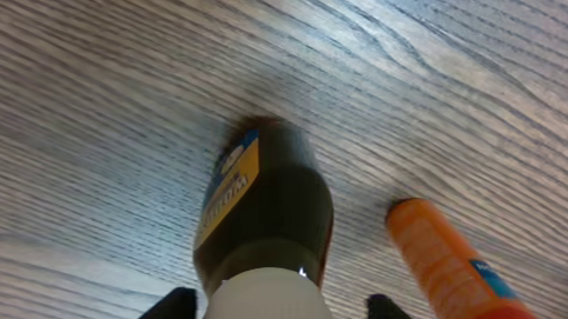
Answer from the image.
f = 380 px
* **distance camera to pixel (46, 12) (m):** 0.14
* **camera range to pixel (288, 145) (m):** 0.15
* **pixel (443, 286) depth estimate (m):** 0.14
* **pixel (443, 286)–pixel (288, 145) distance (m):** 0.08
* **pixel (557, 163) distance from viewpoint (m):** 0.18
